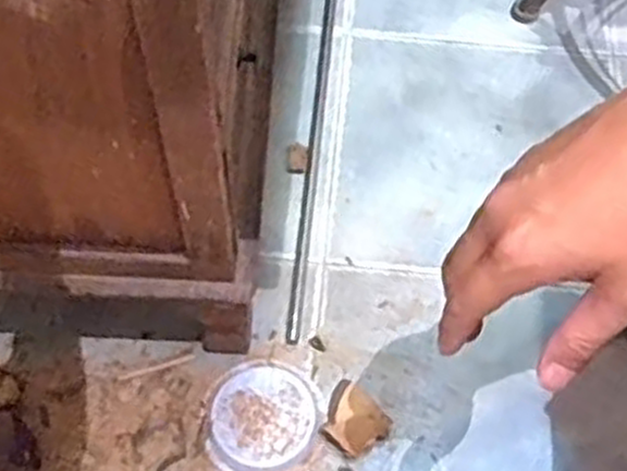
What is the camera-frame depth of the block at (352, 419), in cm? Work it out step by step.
Edges: (333, 389), (384, 440)
Physical size across the line of sight ~ 6.1 cm
Size in pixels = sqrt((384 - 333)**2 + (440 - 389)**2) = 72 px
Focal length ~ 870 px
Depth = focal length * physical size / size in pixels = 870 * 6.1 / 72 = 73.7 cm
